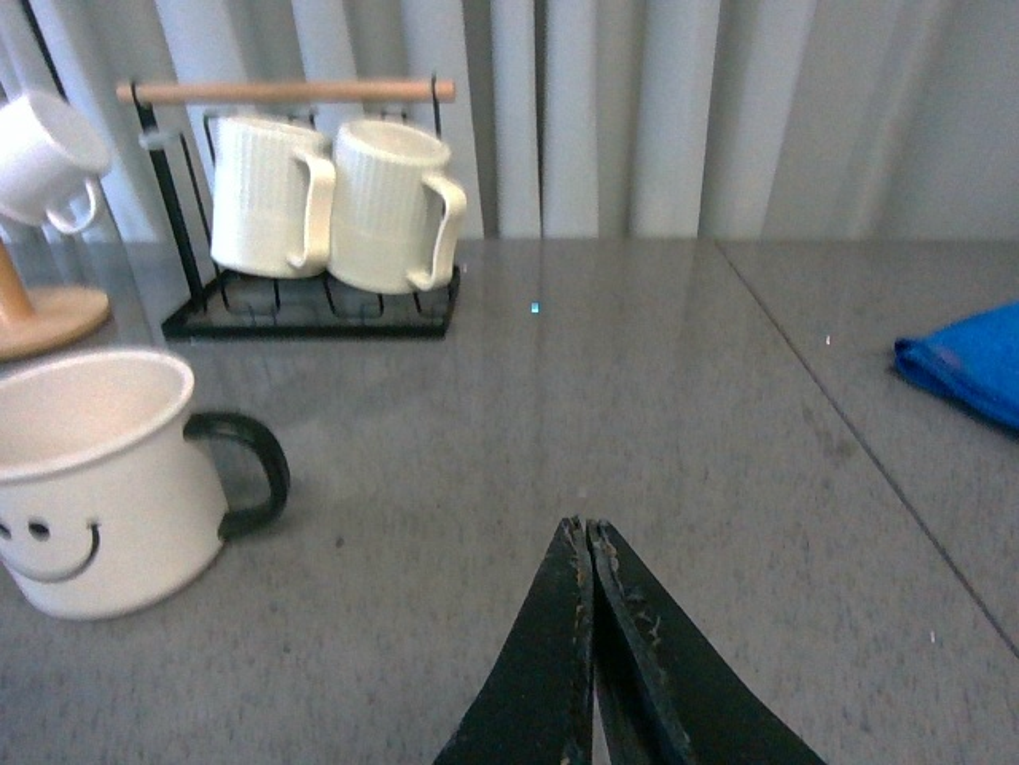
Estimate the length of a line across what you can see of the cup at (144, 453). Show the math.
Real size ≈ 11.4 cm
Edge pixels: (144, 349), (144, 606)
Size in pixels = 606 - 349 = 257 px
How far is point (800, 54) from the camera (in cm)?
60.2
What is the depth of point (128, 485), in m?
0.240
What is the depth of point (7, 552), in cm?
24.1
